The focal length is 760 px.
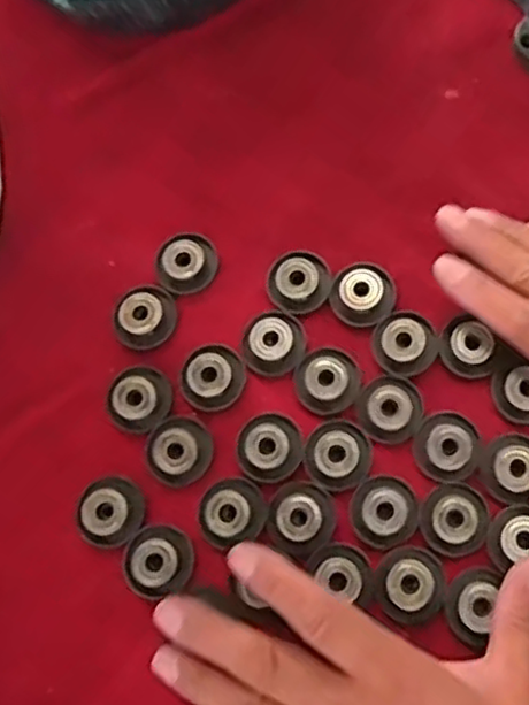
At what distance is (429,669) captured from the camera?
32.7 cm

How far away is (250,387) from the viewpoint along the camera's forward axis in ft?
1.29

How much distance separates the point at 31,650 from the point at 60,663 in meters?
0.01

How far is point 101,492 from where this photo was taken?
0.39 m

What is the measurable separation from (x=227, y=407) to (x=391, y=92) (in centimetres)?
19.4

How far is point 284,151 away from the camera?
16.09 inches

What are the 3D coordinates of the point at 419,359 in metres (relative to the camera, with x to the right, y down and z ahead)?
(0.079, 0.003, 0.378)

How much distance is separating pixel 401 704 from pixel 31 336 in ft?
0.83

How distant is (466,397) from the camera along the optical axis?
37.0cm

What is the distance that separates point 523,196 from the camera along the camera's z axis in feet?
1.26

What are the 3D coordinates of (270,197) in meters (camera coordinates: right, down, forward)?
(0.005, -0.085, 0.408)

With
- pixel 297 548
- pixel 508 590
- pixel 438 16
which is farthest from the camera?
pixel 438 16

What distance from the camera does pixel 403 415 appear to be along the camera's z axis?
36.5 centimetres

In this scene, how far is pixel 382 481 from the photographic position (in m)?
0.37

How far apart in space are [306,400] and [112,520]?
0.355 feet

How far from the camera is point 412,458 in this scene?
372 mm

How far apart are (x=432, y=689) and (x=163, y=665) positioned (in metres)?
0.12

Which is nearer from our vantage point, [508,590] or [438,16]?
[508,590]

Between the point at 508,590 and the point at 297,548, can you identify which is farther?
the point at 297,548

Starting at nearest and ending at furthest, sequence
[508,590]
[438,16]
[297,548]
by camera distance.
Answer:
1. [508,590]
2. [297,548]
3. [438,16]

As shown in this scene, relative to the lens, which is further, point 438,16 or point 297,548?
point 438,16

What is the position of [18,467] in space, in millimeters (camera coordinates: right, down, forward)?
(-118, 55, 407)

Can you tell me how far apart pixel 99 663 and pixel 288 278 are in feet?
0.67
